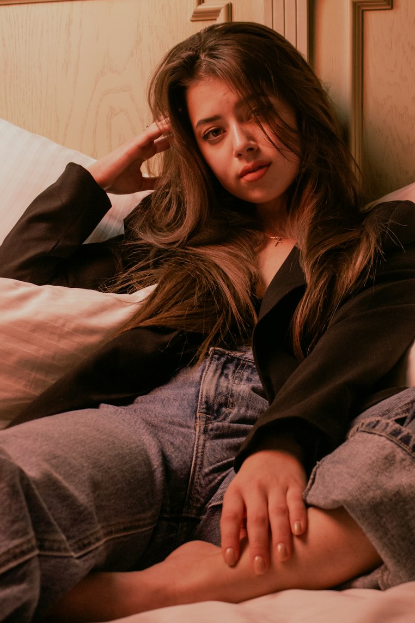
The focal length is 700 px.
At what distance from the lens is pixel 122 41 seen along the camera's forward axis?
1465 mm

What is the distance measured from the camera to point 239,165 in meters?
1.18

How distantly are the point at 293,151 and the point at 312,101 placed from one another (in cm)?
12

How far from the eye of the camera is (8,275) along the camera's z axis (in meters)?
1.21

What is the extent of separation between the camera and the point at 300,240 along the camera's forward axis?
44.8 inches

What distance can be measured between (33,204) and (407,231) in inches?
26.1

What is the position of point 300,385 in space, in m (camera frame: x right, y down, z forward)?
(0.11, 0.09, 0.85)

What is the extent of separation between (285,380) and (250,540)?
331mm

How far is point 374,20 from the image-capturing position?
1340 mm

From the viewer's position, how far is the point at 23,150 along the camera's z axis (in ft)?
4.43

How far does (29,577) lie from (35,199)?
88 cm

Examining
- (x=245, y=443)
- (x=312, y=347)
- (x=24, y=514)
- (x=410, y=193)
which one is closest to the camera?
(x=24, y=514)

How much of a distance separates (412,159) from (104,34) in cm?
69

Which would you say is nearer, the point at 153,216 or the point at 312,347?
the point at 312,347

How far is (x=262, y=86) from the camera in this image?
1190 millimetres

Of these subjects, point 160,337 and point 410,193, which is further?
point 410,193

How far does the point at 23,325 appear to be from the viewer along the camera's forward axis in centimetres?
95

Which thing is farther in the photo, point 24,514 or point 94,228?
point 94,228

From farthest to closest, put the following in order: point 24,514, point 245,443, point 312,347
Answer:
point 312,347 > point 245,443 > point 24,514

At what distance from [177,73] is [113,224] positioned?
32 cm

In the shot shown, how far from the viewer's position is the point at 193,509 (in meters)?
0.81

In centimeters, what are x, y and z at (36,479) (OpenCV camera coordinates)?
(-15, 15, 61)

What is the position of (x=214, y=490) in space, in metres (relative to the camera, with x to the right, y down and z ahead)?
(0.01, 0.21, 0.82)
